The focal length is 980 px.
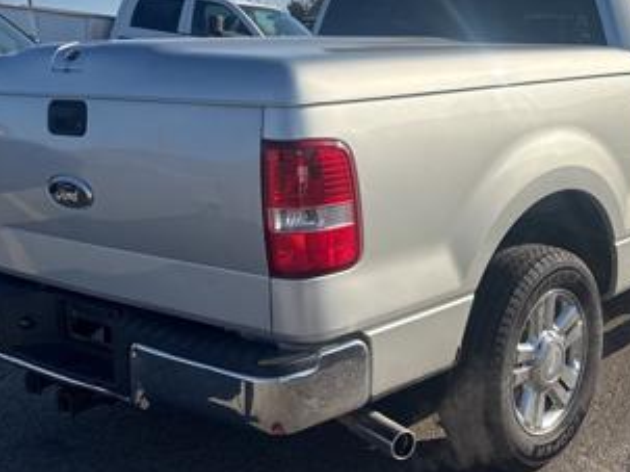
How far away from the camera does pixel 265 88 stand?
8.85 feet

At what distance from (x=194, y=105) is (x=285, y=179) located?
1.25 feet

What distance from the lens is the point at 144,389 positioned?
9.97 feet

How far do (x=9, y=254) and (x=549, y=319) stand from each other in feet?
6.47

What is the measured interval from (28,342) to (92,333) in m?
0.27

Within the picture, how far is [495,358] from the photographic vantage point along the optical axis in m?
3.30

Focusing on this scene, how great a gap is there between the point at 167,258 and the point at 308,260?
21.2 inches

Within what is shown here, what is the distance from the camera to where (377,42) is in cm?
388

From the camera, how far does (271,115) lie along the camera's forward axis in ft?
8.81

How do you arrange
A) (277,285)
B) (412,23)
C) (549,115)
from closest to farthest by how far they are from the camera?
(277,285) < (549,115) < (412,23)

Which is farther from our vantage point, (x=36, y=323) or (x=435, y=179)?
(x=36, y=323)

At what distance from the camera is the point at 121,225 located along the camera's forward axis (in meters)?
3.16

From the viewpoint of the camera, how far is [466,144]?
10.2 feet

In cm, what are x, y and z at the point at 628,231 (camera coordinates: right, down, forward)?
(130, -2, 395)

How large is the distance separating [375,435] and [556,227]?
1216mm

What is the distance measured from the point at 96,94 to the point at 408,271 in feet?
3.67

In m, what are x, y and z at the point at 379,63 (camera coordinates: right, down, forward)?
(0.19, -0.52, 2.91)

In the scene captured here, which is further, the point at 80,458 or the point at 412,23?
the point at 412,23

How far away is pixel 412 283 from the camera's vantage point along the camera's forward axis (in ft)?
9.80

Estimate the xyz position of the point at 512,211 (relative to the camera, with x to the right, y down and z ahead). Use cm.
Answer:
(68, -9, 330)

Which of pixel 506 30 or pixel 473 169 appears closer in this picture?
pixel 473 169

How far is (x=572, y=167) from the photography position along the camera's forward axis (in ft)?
11.5

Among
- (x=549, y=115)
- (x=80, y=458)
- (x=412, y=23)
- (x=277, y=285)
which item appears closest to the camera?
(x=277, y=285)
